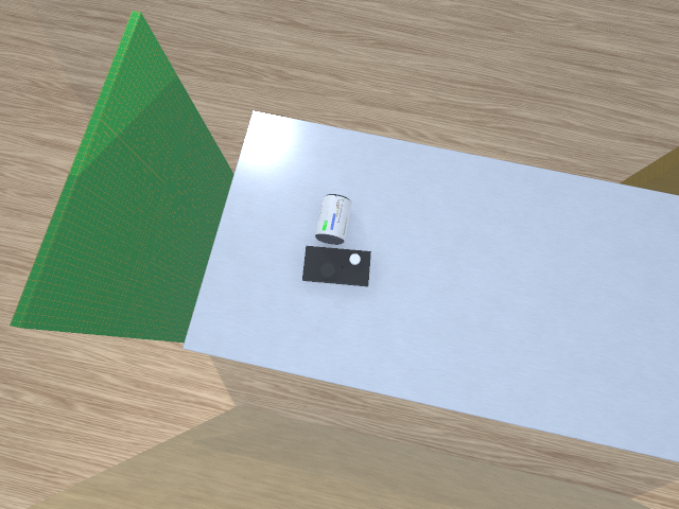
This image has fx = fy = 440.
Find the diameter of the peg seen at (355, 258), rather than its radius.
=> 2.6 cm
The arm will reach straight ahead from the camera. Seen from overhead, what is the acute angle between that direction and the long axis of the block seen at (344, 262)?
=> 85 deg
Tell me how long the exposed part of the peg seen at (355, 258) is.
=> 1.3 cm
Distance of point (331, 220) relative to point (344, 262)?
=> 11.0 cm
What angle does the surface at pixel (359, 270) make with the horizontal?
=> 1 deg
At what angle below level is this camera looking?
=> 77 deg
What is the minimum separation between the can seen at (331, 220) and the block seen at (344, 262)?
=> 1.2 cm
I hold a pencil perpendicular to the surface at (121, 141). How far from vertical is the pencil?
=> 90 deg
